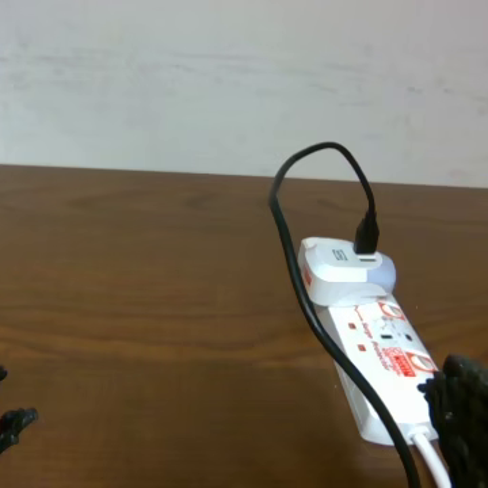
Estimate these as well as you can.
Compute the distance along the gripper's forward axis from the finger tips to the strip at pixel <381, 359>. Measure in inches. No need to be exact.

~6 in

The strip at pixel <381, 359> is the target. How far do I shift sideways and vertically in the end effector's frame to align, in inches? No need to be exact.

5 in right, then 5 in down

